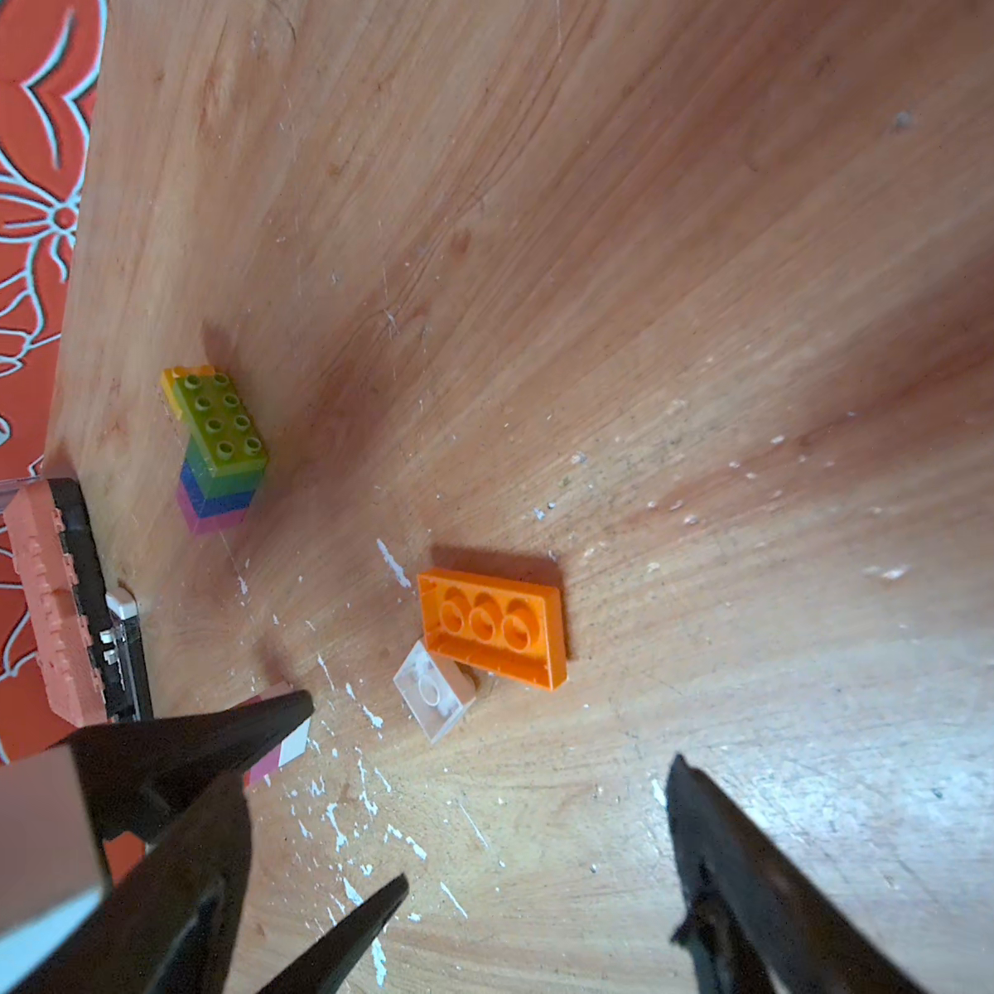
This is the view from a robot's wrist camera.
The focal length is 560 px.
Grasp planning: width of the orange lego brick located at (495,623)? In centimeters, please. 3.6 centimeters
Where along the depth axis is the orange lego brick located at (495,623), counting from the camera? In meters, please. 0.206 meters
